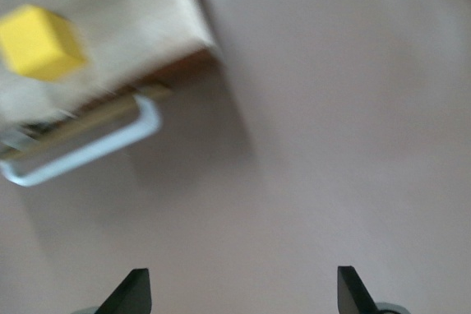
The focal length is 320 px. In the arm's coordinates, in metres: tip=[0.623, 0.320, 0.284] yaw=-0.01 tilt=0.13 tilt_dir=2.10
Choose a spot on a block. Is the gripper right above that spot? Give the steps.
Block: pixel (39, 40)
Going straight down, the gripper lands at: (269, 197)
Error right in the image ≈ -0.189 m
Error up in the image ≈ 0.162 m
Image right, in the arm's axes = (cos(yaw), sin(yaw)) = (cos(-0.01), sin(-0.01)) = (1.000, -0.010)
Image up, in the arm's axes = (-sin(yaw), cos(yaw)) = (0.010, 1.000)
Move = error right · image right + error up · image up = -0.189 · (1.000, -0.010) + 0.162 · (0.010, 1.000) = (-0.187, 0.164) m
Goal = tip + move = (0.623, 0.320) + (-0.187, 0.164) = (0.436, 0.484) m
Length of the move = √((-0.187)² + 0.164²) = 0.249 m
Lined up (within 0.02 m)? 0.249 ≥ 0.02, so no
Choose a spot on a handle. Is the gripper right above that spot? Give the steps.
Handle: pixel (90, 150)
Going straight down, the gripper lands at: (269, 197)
Error right in the image ≈ -0.172 m
Error up in the image ≈ 0.066 m
Image right, in the arm's axes = (cos(yaw), sin(yaw)) = (cos(-0.01), sin(-0.01)) = (1.000, -0.010)
Image up, in the arm's axes = (-sin(yaw), cos(yaw)) = (0.010, 1.000)
Move = error right · image right + error up · image up = -0.172 · (1.000, -0.010) + 0.066 · (0.010, 1.000) = (-0.171, 0.068) m
Goal = tip + move = (0.623, 0.320) + (-0.171, 0.068) = (0.452, 0.388) m
Length of the move = √((-0.171)² + 0.068²) = 0.184 m
Lined up (within 0.02 m)? 0.184 ≥ 0.02, so no
